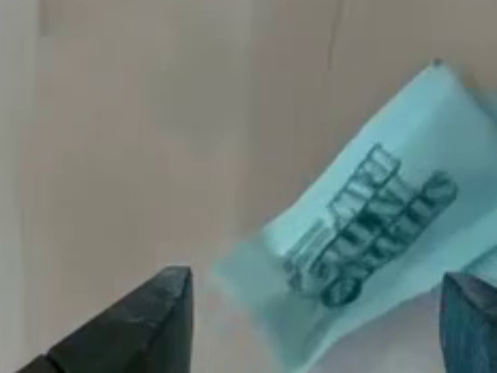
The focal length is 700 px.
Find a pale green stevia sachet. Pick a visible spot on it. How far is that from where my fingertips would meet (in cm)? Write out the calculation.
Where the fingertips would meet: pixel (328, 309), depth: about 11.0 cm
Pale green stevia sachet: pixel (427, 191), depth: about 12.7 cm
Forward = object depth - fingertip depth = 12.7 - 11.0 = 1.7 cm
Right of the fingertips: about 2.0 cm
Down from the fingertips: about -1.8 cm
Straight-line distance = sqrt(forward^2 + right^2 + down^2) = sqrt(1.7^2 + 2.0^2 + (-1.8)^2) = 3.2 cm
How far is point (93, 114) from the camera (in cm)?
14.1
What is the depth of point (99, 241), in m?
0.144
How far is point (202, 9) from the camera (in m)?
0.134
